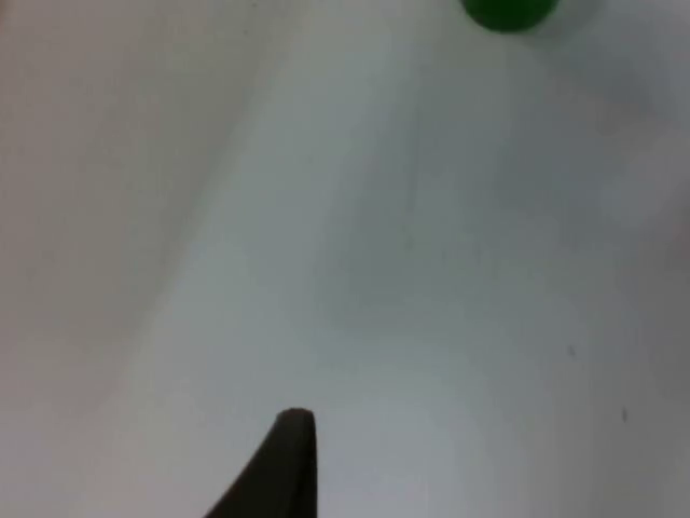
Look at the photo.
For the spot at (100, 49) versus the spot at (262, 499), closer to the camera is the spot at (262, 499).
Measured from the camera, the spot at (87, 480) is 29.4 cm away.
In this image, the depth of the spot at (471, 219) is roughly 28.2 cm.
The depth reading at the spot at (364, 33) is 29.0 cm.
